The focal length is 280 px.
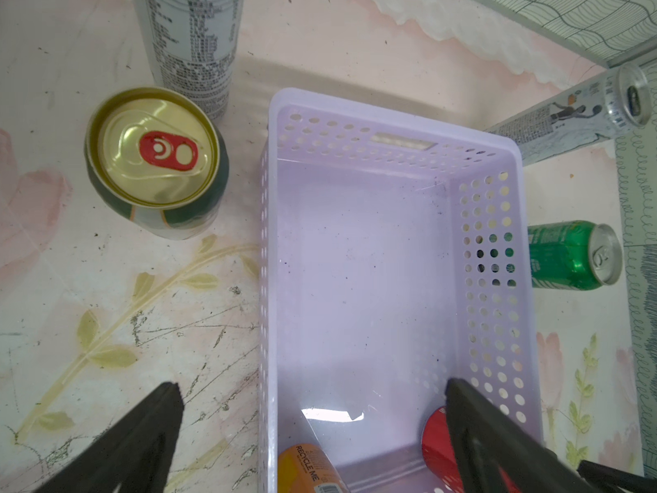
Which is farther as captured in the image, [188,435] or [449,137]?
[449,137]

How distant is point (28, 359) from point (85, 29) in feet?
0.777

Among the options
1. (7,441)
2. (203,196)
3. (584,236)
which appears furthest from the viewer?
(584,236)

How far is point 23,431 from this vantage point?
0.582 feet

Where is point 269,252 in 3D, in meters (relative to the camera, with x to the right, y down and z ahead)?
(-0.038, 0.004, 0.174)

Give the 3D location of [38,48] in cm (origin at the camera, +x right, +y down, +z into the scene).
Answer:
(-21.9, -13.9, 19.2)

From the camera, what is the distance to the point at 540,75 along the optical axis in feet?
1.517

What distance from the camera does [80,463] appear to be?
0.196ft

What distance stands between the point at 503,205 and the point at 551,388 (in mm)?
289

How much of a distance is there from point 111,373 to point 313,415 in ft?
0.558

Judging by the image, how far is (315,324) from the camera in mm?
268

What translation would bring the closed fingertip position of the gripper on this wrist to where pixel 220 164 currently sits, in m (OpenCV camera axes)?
(-0.049, -0.087, 0.040)

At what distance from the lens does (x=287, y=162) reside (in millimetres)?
267

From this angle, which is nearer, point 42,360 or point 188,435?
point 42,360

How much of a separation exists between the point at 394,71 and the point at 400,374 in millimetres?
327

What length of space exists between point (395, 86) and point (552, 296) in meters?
0.367

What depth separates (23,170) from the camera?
7.28 inches

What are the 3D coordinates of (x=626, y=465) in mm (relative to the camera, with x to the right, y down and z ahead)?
(471, 324, 474)

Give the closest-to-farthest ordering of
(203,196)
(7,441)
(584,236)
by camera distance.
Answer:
1. (203,196)
2. (7,441)
3. (584,236)

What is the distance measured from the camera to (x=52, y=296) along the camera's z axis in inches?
7.40

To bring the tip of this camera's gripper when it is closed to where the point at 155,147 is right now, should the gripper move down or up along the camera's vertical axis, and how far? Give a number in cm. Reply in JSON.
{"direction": "up", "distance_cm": 9.1}

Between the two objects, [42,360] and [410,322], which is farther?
[410,322]

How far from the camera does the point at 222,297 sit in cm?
23.5

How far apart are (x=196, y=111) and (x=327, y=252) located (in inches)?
6.88

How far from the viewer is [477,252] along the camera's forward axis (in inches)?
12.65

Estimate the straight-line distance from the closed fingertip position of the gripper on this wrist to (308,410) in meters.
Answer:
0.189

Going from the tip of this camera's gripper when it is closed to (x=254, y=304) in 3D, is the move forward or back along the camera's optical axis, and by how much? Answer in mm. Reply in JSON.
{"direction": "forward", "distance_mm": 150}
